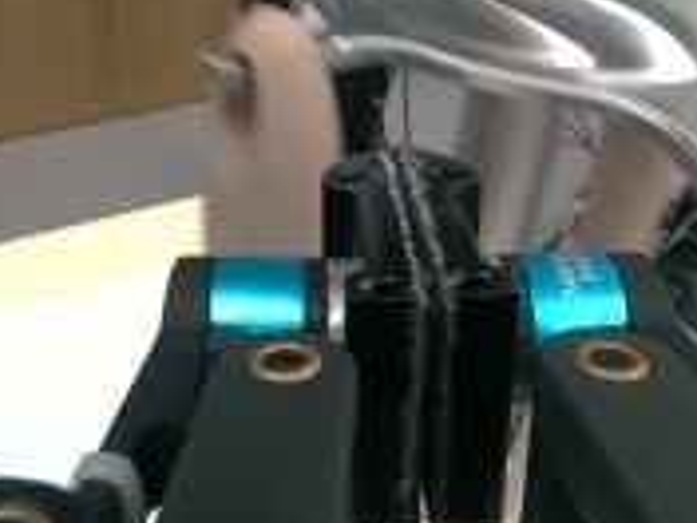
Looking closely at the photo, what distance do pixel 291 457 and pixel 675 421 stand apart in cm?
2.8

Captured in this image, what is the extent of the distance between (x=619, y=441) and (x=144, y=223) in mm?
696

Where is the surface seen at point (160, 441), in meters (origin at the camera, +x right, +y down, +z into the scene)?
(-0.017, 0.016, 0.076)

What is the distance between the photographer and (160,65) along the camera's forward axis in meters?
2.026

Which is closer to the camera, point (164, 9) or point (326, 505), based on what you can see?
point (326, 505)

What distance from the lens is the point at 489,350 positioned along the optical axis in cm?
8.4

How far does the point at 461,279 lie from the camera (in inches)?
3.35

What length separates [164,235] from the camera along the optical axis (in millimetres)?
719

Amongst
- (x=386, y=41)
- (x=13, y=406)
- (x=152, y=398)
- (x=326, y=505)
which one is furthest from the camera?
(x=13, y=406)

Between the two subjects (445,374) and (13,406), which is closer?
(445,374)

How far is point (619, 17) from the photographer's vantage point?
0.127 metres

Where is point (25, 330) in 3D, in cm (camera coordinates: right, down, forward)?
(-22.7, 4.8, 59.8)

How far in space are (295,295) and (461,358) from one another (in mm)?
18

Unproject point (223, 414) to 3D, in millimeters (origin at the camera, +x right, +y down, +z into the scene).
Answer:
(-9, 11, 64)

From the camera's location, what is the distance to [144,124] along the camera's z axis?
2.045 metres

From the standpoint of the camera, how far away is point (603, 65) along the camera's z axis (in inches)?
4.87

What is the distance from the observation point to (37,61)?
6.068 feet

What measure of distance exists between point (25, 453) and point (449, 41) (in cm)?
47.1

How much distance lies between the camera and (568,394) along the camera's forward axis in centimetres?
6.8

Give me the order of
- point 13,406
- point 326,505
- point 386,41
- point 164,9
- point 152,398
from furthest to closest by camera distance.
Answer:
point 164,9 → point 13,406 → point 386,41 → point 152,398 → point 326,505

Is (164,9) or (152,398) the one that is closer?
(152,398)
